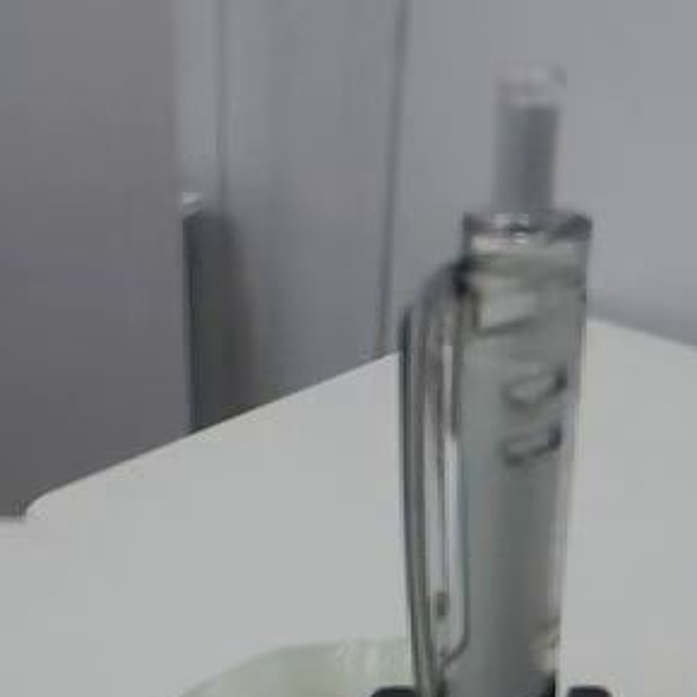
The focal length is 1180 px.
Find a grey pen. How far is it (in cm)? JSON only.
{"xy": [498, 320], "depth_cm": 9.6}
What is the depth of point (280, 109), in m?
1.440
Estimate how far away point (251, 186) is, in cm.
154.4
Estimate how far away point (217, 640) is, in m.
0.672
